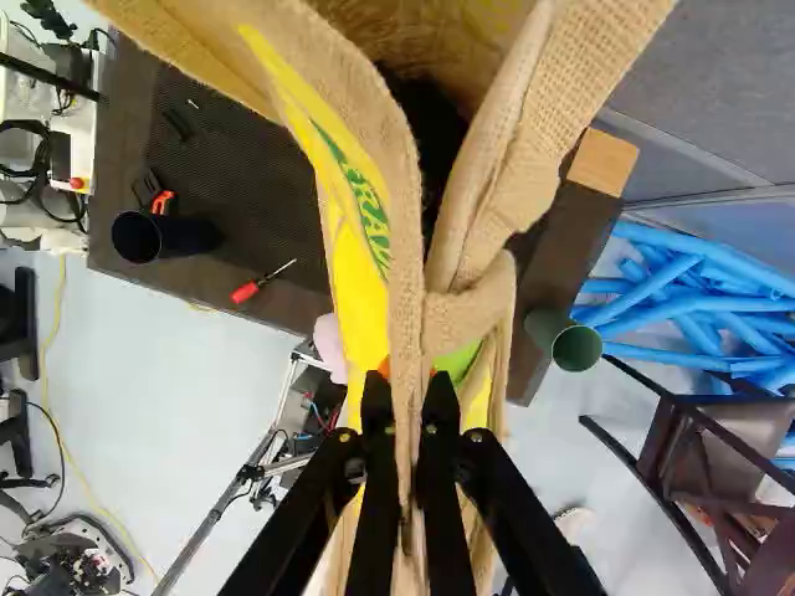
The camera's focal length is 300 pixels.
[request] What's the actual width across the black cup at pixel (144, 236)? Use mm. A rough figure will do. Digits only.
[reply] 70
